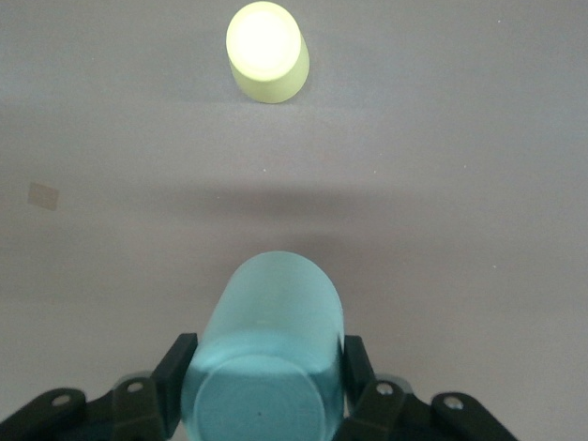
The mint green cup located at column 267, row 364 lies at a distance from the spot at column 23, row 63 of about 15.6 inches.
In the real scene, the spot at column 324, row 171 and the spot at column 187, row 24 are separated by 7.6 inches, point to point.
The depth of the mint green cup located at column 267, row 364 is 4.8 inches.
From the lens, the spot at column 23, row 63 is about 13.9 inches away.
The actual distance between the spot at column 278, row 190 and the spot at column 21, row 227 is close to 11.0 inches.
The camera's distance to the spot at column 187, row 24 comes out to 13.6 inches.
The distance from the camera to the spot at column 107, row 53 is 13.8 inches.
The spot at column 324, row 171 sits 14.7 inches from the camera.
